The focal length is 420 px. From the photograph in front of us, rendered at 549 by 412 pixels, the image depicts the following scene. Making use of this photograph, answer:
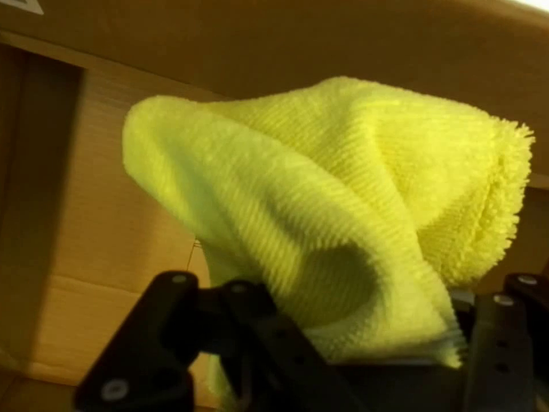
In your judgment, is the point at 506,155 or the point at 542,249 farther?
the point at 542,249

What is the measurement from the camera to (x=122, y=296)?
0.369 m

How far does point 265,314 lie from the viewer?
4.25 inches

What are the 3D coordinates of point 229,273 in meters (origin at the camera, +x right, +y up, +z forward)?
(-0.015, -0.023, 0.140)

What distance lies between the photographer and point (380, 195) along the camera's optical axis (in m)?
0.124

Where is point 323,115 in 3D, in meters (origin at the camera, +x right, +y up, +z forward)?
(0.015, 0.028, 0.130)

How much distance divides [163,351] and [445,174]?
9.7 cm

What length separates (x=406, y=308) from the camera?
0.109 metres

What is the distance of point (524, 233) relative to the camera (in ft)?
1.298

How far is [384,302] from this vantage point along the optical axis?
110 mm

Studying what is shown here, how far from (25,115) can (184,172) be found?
244 millimetres

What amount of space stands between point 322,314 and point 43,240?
0.996ft

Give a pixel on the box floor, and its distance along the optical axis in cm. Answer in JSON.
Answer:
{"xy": [102, 229], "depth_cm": 34.7}

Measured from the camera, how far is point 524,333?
0.103 meters

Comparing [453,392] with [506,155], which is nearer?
[453,392]

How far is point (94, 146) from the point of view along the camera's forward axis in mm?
325

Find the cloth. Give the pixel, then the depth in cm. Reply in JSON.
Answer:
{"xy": [330, 188], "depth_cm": 11.8}

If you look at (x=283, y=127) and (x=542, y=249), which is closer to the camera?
(x=283, y=127)

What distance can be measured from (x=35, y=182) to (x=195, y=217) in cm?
24.9
